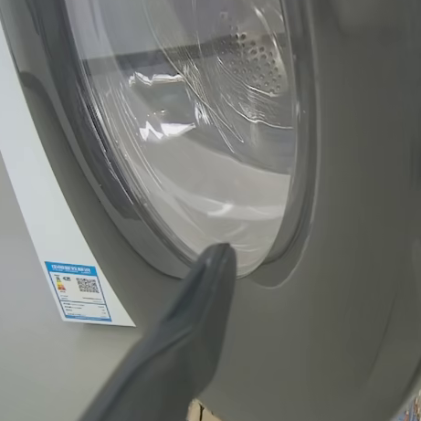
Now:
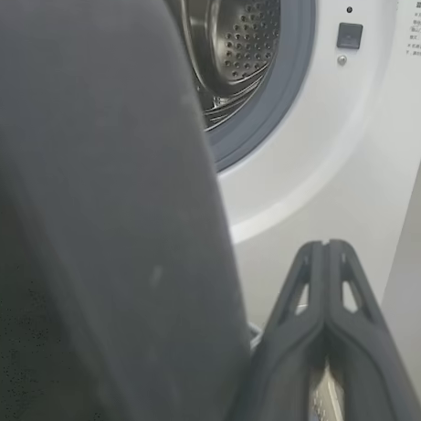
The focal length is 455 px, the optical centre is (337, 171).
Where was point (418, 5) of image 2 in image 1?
out of view
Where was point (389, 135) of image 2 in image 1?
out of view
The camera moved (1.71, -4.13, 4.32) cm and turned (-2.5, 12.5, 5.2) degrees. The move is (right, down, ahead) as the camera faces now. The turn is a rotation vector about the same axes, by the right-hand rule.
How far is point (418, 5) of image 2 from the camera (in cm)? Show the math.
Same point in image 1: out of view, so can't triangulate
Estimated depth: about 37.4 cm
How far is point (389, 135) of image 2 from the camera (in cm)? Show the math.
Same point in image 1: out of view, so can't triangulate
Estimated depth: about 43.8 cm
